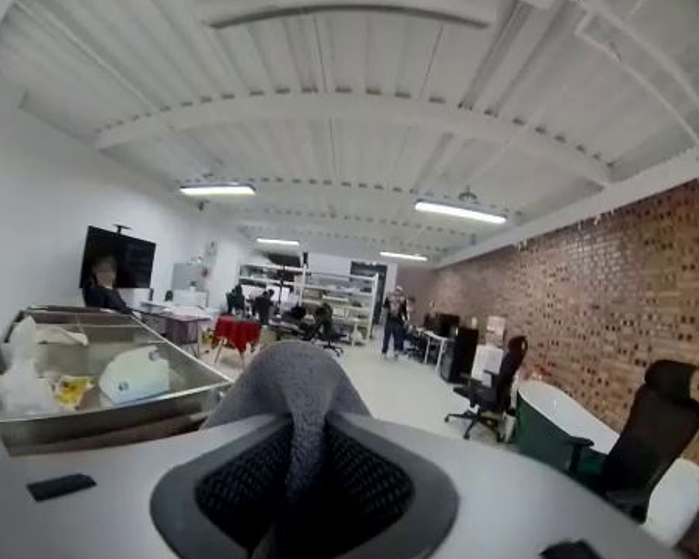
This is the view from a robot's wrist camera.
Query: Which is nearer to us in this shot, point 442,369 or point 352,200?
Result: point 352,200
Query: How far is point 410,399 to point 442,369 (m)?
Result: 1.54
Query: Would you say point 282,147 or point 192,234 is farther from the camera?
Result: point 192,234
Query: Looking at this photo, what's the depth of point 374,101 (m)?
Result: 1.61
Query: Which lies at a shorter distance from the camera: point 410,399 or point 282,150?
Result: point 282,150
